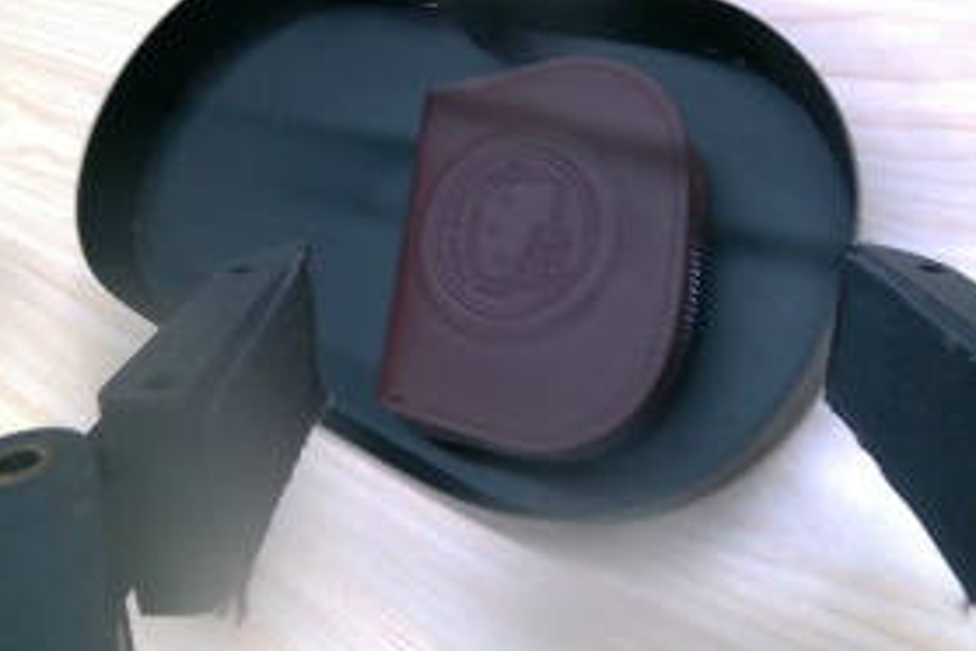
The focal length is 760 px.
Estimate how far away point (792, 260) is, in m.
0.202
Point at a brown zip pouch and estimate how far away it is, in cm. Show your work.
Pixel: (550, 264)
Endpoints: (520, 452), (585, 62)
Apparent size = sqrt((585 - 520)**2 + (452 - 62)**2) = 395 px
Real size ~ 10.6 cm
Depth = focal length * real size / apparent size = 760 * 10.6 / 395 = 20.4 cm
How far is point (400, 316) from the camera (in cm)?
21.3
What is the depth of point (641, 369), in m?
0.181
